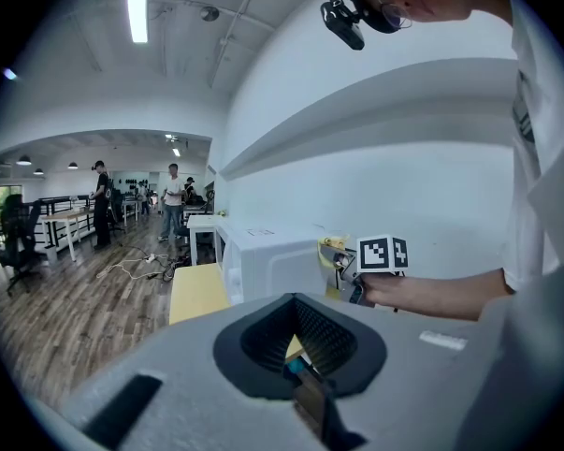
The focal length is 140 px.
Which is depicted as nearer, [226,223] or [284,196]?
[226,223]

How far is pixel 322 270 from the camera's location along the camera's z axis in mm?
420

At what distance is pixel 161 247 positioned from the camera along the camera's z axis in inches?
95.36

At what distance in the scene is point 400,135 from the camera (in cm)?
33.4

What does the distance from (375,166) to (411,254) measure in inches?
12.75

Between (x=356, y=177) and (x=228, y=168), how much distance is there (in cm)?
182.7

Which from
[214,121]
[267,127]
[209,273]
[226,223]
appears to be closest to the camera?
[226,223]

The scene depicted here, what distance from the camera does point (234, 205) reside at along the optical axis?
6.188 ft

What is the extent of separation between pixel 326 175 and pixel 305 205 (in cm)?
19.3

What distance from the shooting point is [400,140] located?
0.338m

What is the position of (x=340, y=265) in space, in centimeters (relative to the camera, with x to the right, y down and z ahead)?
(13.1, 8.9, 29.3)

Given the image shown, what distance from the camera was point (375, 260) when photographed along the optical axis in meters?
0.209

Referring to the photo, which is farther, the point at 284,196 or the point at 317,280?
the point at 284,196

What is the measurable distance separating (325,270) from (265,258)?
0.750ft

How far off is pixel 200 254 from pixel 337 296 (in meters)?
2.537

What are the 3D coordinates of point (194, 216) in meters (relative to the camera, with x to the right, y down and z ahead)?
(-1.235, -0.126, 1.818)

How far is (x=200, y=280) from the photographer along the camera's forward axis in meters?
0.563

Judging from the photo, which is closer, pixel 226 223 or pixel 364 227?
pixel 364 227

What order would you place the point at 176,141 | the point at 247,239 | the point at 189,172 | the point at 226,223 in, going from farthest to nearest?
the point at 189,172
the point at 176,141
the point at 226,223
the point at 247,239

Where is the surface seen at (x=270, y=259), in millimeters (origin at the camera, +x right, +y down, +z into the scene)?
(-25, 76, 310)

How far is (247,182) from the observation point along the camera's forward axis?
4.837 ft

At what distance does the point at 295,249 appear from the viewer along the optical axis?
34.4cm

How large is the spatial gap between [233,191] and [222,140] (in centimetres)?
115.4
